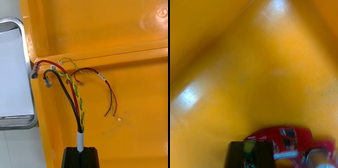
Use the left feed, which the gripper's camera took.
Check which of pixel 56,80 and the wall @ 105,55 is farther from the camera.
=> pixel 56,80
What's the range from the camera to pixel 142,130 (millimetres)? Roughly is fine.
=> 321 mm
What's the camera's distance to pixel 140,135 (millimetres)? Roughly is fine.
=> 323 mm
What's the range from the camera to pixel 40,147 (millimetres)? Roughly is fine.
=> 362 mm
Find the distance between pixel 59,88 and the camera. Give it in millimetres. Roughly is fine.
=> 332 mm
